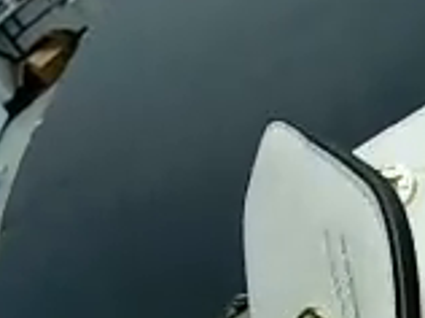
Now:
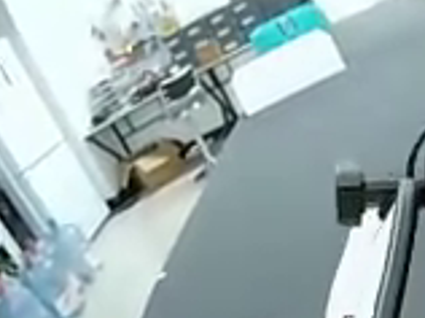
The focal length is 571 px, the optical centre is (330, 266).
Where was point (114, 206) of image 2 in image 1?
[12, 108]
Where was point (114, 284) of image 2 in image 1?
hidden
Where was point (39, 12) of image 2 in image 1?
out of view
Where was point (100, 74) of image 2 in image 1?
out of view
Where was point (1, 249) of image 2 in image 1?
out of view
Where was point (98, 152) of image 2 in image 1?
out of view
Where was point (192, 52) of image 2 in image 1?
out of view
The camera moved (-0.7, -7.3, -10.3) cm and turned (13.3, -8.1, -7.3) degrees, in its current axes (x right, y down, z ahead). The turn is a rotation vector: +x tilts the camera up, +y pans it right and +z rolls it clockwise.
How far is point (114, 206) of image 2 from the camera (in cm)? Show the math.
In image 1: (12, 108)
Lens distortion: too large to triangulate
Depth ~ 538.5 cm
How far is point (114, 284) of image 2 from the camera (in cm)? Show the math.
In image 1: hidden, so can't triangulate
Depth ~ 358.5 cm
